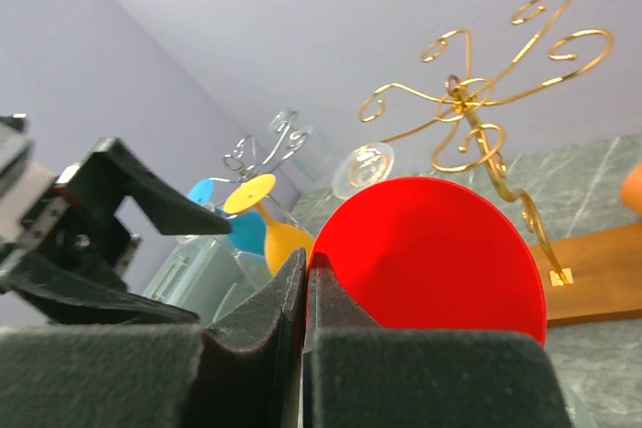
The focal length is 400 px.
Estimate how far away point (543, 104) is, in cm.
64.4
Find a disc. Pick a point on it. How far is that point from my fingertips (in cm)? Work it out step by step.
Where the fingertips would meet: at (309, 257), depth ≈ 14.9 cm
Disc: at (426, 249), depth ≈ 14.6 cm
Forward = object depth - fingertip depth = 14.6 - 14.9 = -0.3 cm
Right of the fingertips ≈ 4.3 cm
Down from the fingertips ≈ -0.3 cm
Distance = √(forward² + right² + down²) = √((-0.3)² + 4.3² + (-0.3)²) = 4.3 cm
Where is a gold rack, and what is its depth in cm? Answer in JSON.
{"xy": [458, 104], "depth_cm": 37.4}
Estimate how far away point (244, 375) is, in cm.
4.7
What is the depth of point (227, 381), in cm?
4.3
